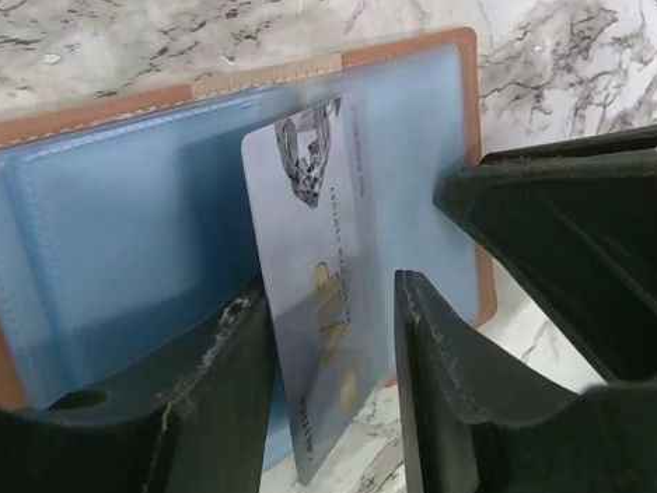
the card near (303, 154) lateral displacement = Left 0.8 centimeters.
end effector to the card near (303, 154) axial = 1.9 centimeters.
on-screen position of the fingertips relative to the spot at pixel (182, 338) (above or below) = Above.
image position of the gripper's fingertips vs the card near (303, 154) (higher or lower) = Lower.
